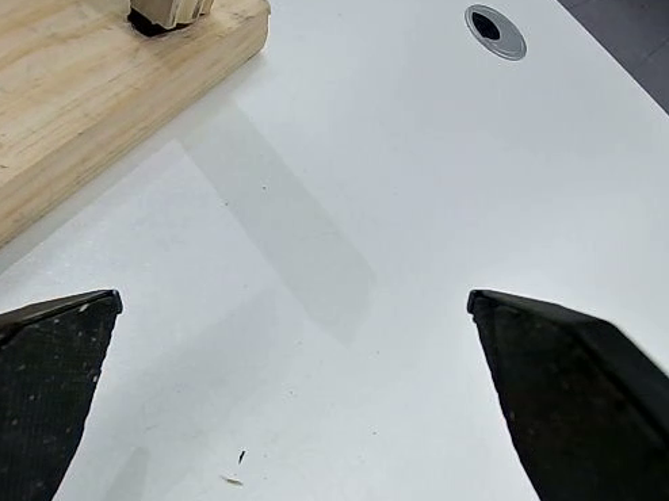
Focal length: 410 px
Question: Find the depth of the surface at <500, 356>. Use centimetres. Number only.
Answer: 8.8

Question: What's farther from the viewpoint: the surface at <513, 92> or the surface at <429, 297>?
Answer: surface at <513, 92>

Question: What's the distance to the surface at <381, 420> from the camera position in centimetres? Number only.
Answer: 17.9

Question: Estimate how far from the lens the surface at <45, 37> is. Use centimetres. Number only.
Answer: 16.6

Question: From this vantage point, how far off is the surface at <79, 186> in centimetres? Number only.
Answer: 16.9

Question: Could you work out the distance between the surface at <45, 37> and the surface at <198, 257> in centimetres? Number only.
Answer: 10.9

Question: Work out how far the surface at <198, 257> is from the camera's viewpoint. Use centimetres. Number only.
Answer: 18.0

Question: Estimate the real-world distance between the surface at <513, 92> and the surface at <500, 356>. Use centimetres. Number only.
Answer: 30.8

